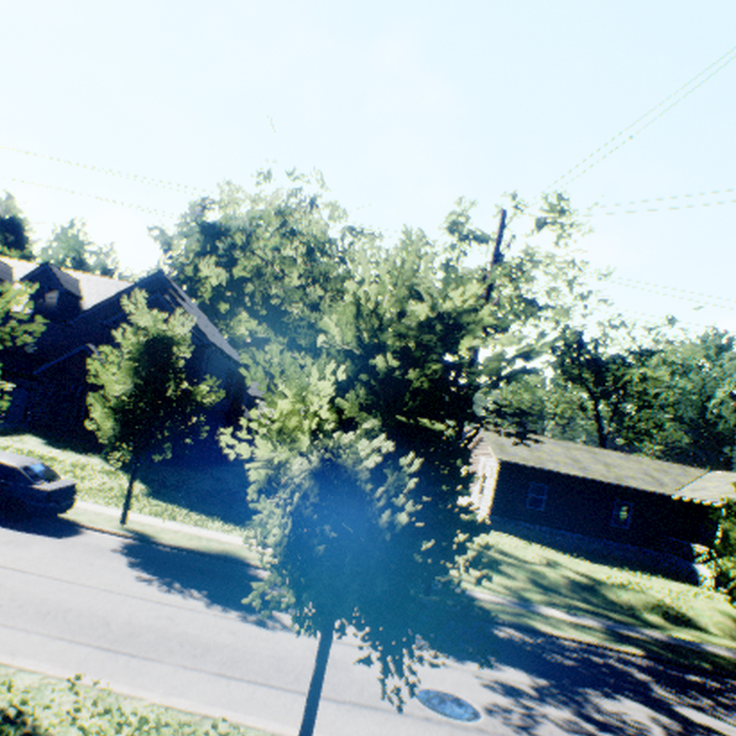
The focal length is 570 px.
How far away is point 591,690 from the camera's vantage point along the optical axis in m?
12.5

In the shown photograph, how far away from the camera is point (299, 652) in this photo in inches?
414

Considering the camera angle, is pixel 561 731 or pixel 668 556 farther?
pixel 668 556

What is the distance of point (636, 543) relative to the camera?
116 feet

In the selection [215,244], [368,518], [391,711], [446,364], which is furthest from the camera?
[215,244]

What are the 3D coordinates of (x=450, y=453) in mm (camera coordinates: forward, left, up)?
(6527, -895, -995)

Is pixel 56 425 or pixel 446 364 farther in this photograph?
pixel 56 425

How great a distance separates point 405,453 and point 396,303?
7.59 feet

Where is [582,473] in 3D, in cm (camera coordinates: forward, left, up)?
(3486, -1236, -637)

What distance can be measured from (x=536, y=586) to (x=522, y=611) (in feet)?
16.4

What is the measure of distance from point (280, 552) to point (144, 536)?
12.8 metres

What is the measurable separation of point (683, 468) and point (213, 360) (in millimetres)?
31641

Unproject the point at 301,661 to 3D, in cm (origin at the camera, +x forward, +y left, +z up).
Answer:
(1010, 123, -546)

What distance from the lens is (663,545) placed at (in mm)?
35096

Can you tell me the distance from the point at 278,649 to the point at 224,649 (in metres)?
1.12

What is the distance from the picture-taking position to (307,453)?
18.9 feet

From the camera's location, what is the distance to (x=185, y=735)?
664 cm

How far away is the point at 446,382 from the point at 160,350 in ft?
43.4

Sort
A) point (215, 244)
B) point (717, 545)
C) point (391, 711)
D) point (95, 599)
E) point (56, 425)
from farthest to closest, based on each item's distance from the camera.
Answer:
1. point (215, 244)
2. point (56, 425)
3. point (717, 545)
4. point (95, 599)
5. point (391, 711)

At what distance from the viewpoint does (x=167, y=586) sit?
12466mm

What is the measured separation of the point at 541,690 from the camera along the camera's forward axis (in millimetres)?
11709

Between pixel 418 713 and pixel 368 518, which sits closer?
pixel 368 518

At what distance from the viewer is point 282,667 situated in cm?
966
